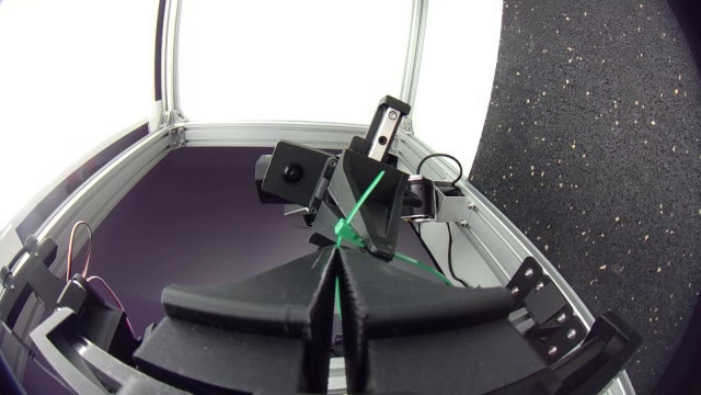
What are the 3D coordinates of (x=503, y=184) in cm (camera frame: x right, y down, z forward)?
(28.1, 0.0, 36.4)

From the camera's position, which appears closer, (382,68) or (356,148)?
(356,148)

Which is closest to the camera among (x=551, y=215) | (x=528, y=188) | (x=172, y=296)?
(x=172, y=296)

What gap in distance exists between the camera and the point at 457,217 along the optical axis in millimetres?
442

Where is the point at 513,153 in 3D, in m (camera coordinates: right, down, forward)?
(0.287, -0.053, 0.340)

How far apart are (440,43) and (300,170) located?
0.588 m

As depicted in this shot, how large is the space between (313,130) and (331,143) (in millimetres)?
68

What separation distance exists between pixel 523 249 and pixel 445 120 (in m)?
0.379

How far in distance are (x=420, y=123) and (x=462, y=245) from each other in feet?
1.238

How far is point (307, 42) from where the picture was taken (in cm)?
64.1

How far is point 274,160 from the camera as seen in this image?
0.196m

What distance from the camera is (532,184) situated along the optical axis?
0.298 m

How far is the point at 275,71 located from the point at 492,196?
653 millimetres

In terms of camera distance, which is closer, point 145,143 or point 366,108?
point 145,143

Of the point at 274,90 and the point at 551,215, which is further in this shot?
the point at 274,90

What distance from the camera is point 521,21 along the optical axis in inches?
10.45

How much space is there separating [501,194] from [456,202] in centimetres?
8.8

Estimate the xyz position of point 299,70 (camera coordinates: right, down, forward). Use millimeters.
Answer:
(-122, -340, 681)

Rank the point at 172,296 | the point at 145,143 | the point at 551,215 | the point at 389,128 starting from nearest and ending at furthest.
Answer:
1. the point at 172,296
2. the point at 389,128
3. the point at 551,215
4. the point at 145,143

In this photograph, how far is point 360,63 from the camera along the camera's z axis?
69.3cm

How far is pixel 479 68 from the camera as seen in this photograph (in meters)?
0.419

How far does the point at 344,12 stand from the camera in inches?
23.96

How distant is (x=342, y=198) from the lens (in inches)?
5.60
